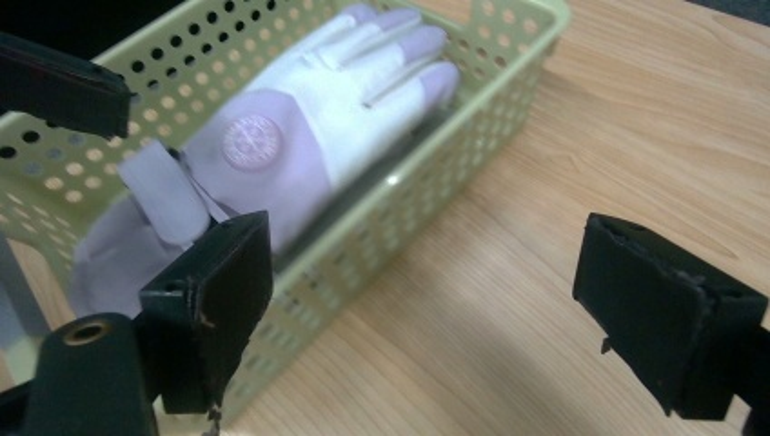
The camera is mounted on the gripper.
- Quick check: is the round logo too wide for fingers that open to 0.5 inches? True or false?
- True
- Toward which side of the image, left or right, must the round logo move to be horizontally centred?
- Right
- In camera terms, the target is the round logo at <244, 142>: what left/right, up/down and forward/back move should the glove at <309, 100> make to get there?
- 1.2 inches left; 0.9 inches down; 0.4 inches back
